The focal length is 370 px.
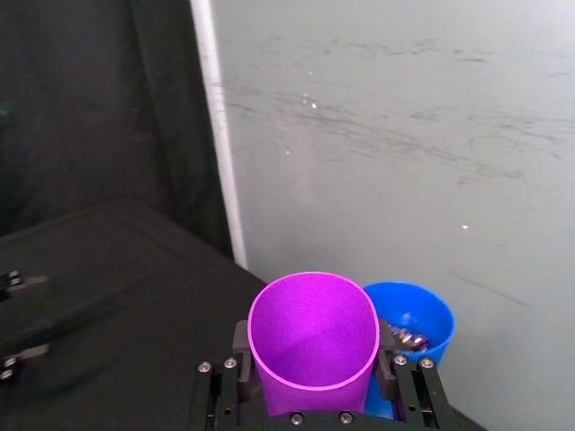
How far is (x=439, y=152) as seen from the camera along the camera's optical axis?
55.4 cm

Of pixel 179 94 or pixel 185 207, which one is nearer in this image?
pixel 179 94

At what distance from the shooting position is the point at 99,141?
0.763 m

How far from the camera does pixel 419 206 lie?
616mm

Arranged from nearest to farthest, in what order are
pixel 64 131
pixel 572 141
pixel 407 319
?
pixel 407 319 < pixel 572 141 < pixel 64 131

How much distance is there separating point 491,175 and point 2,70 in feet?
2.638

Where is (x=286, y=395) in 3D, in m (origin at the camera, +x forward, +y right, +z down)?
(0.134, 0.000, 0.065)

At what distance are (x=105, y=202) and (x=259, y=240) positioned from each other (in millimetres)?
421

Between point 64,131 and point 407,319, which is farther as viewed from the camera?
point 64,131

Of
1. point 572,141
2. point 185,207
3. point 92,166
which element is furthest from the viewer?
point 185,207

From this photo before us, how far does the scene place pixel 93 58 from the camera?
69.8 centimetres

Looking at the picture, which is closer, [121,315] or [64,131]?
[121,315]

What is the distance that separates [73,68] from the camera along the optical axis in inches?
27.05

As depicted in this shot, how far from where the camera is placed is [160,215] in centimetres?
73.9

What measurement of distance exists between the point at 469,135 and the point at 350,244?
1.104 feet

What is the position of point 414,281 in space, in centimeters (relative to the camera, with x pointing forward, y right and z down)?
(68.2, 23.2, 12.1)

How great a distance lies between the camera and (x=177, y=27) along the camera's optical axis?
31.32 inches

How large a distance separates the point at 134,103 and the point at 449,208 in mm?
646

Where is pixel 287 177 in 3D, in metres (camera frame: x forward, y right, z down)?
(0.861, 0.000, -0.087)

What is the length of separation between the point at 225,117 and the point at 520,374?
32.23 inches

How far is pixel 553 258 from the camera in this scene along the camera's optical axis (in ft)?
1.595

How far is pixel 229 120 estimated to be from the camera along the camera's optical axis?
95.5cm

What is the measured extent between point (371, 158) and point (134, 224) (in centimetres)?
45.9
